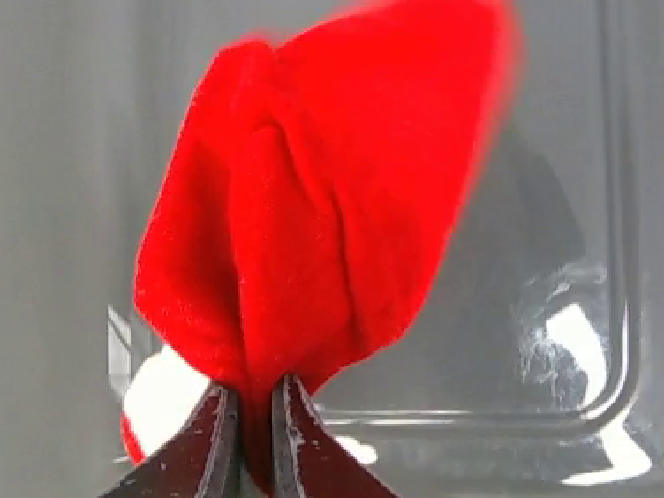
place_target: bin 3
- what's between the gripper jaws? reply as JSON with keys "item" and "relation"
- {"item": "red cloth item", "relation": "between the gripper jaws"}
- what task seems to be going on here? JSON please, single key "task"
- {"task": "picking up or moving a red cloth item with the gripper"}
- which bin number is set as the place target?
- The place target is bin 3.
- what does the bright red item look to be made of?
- It looks like soft fabric.
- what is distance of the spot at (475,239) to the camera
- 29.5 cm
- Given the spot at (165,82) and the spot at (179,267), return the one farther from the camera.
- the spot at (165,82)
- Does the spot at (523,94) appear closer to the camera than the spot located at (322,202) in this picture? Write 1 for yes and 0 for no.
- 0
